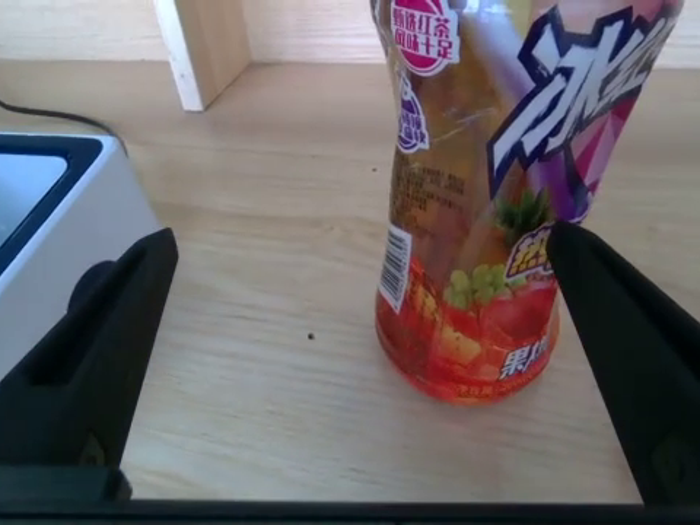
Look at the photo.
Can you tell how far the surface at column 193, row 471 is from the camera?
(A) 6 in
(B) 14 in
A

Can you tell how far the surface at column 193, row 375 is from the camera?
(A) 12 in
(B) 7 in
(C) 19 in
B

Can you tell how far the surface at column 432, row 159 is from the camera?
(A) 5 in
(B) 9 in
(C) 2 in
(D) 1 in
A

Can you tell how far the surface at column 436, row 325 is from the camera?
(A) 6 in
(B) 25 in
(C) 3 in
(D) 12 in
A

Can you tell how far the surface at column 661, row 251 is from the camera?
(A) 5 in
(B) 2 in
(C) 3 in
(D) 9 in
D

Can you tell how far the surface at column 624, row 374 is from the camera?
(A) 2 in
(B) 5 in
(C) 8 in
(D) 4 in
D

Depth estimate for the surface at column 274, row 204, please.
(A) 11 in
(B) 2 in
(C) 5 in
A

